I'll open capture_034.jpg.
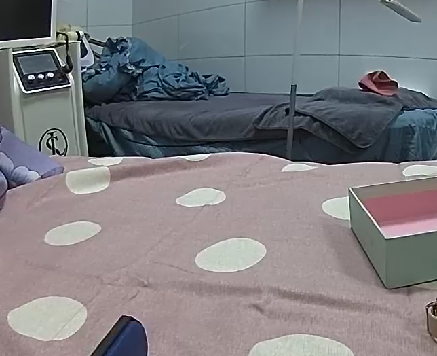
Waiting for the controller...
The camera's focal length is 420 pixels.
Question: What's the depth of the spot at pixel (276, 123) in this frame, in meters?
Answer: 1.19

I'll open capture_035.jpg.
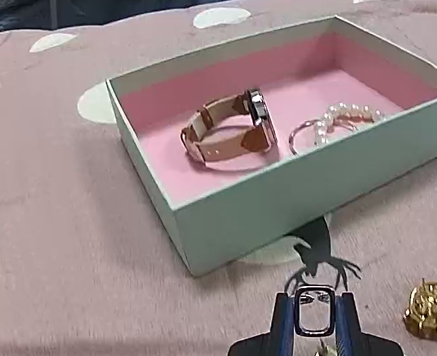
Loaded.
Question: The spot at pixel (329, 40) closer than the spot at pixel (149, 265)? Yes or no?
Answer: No

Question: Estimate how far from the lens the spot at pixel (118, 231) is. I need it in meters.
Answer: 0.23

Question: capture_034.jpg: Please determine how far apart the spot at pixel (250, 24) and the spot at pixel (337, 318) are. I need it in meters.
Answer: 2.08

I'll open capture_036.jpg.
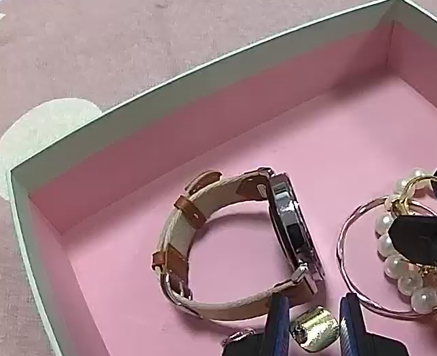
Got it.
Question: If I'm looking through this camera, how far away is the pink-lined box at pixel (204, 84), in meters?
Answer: 0.17

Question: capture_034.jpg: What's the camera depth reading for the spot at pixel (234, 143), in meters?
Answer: 1.33

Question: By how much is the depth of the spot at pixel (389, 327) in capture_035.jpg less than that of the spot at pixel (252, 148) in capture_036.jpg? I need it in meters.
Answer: 0.03

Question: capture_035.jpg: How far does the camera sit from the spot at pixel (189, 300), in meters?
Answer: 0.19

